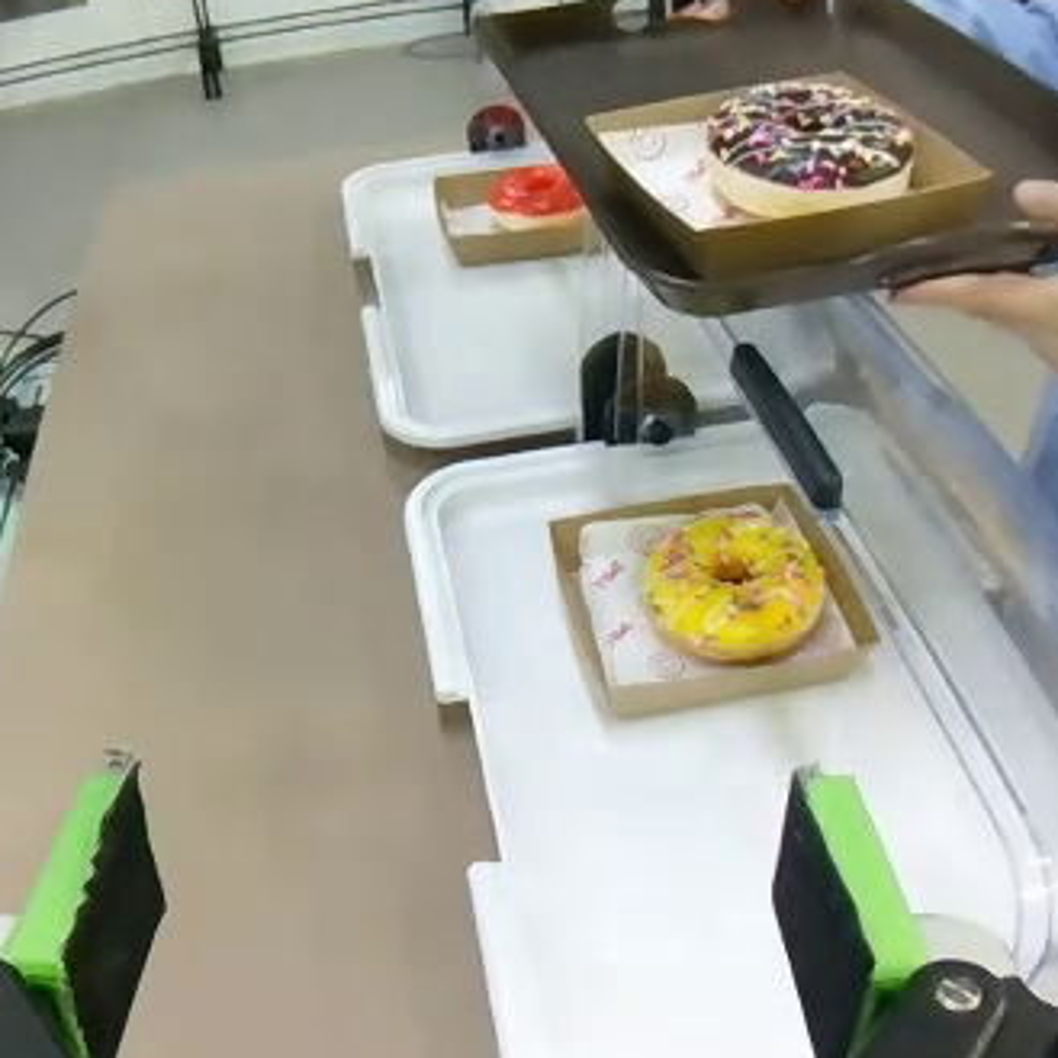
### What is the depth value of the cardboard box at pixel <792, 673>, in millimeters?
548 millimeters

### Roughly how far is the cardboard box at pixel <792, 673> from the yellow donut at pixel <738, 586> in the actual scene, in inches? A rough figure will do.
2 inches

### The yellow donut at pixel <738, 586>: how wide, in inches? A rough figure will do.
4 inches

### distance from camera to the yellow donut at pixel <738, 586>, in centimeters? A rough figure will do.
58 centimeters

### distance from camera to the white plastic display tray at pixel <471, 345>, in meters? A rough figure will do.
0.84 meters

